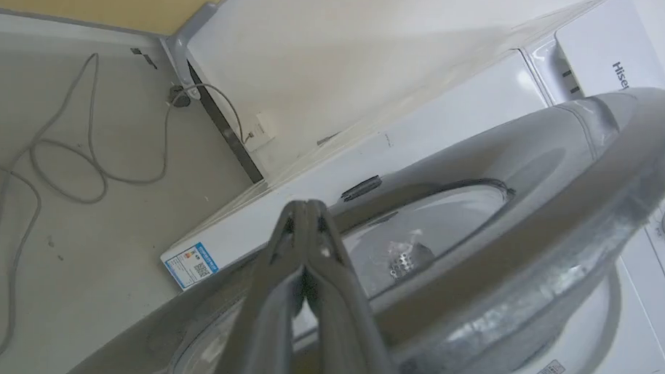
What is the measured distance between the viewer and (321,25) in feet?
3.352

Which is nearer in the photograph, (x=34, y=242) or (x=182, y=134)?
(x=34, y=242)

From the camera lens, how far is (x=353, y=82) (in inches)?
41.03

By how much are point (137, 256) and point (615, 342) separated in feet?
2.707

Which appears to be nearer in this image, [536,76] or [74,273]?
[536,76]

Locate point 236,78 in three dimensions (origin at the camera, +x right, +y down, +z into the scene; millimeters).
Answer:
(-311, -350, 1140)

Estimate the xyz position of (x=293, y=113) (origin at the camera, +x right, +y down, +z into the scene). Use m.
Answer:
(-0.125, -0.232, 1.120)

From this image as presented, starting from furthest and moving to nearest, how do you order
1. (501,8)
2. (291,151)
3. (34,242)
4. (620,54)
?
(291,151) > (501,8) > (34,242) > (620,54)

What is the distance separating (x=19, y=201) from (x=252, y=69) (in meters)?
0.740

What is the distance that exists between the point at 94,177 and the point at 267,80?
0.595m

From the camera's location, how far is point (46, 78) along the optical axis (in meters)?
0.697

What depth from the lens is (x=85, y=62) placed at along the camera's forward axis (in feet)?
2.638

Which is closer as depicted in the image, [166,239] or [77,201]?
[77,201]

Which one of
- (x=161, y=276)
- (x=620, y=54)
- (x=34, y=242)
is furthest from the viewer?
(x=161, y=276)

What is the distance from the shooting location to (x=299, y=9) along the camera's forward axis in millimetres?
1027

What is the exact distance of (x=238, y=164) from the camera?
113.8 cm

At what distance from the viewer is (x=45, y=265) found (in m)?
0.544

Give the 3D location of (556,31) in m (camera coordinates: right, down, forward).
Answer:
(0.274, -0.190, 0.445)

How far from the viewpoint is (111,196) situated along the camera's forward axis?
2.314 ft

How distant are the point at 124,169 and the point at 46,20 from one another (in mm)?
371

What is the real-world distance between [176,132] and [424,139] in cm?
72.4

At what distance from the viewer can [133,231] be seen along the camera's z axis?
712 millimetres

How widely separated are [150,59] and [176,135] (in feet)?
0.860
